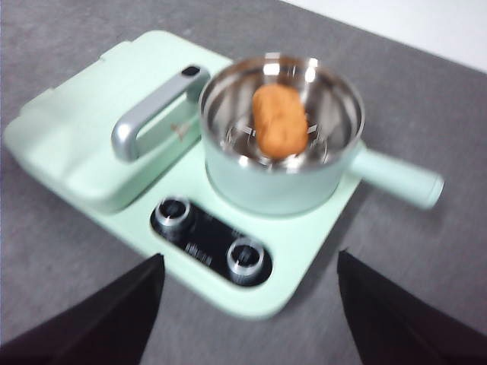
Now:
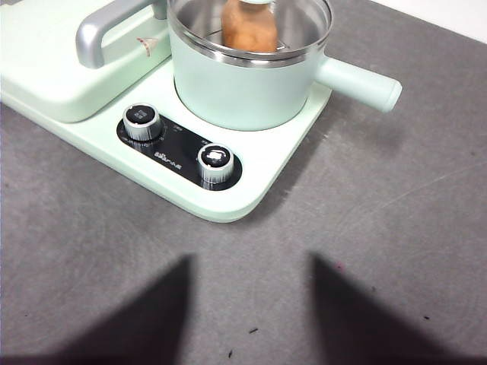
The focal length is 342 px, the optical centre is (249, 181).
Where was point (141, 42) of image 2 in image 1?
[175, 130]
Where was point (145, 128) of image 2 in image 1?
[176, 224]
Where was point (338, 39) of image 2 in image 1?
[374, 94]
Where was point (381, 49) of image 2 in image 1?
[421, 102]
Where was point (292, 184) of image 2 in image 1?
[326, 264]
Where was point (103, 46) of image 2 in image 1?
[138, 136]
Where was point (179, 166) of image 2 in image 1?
[209, 259]
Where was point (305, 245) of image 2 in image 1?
[341, 337]
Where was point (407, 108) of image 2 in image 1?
[450, 172]
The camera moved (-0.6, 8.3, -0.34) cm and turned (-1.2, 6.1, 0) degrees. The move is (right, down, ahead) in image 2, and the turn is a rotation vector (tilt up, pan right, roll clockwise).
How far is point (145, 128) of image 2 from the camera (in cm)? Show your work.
Same point in image 1: (176, 224)
Lens distortion: small
Corrected for the turn = (176, 224) rotated by (1.2, -6.1, 0) degrees = (137, 218)
Shift in y = 218 - 128 = 90 px
Pixels from centre = 218 - 181 = 37 px
Depth = (focal length × move down - pixels from centre × move ahead) / shift = (342 × 8.3 - 37 × (-0.34)) / 90 = (2838.6 - (-12.58)) / 90 = 2851.18 / 90 = 31.7 cm
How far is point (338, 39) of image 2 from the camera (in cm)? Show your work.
Same point in image 1: (374, 94)
Lens distortion: small
Corrected for the turn = (374, 94) rotated by (1.2, -6.1, 0) degrees = (335, 89)
Shift in y = 89 - 39 = 50 px
Pixels from centre = 89 - 181 = -92 px
Depth = (focal length × move down - pixels from centre × move ahead) / shift = (342 × 8.3 - (-92) × (-0.34)) / 50 = (2838.6 - 31.28) / 50 = 2807.32 / 50 = 56.1 cm
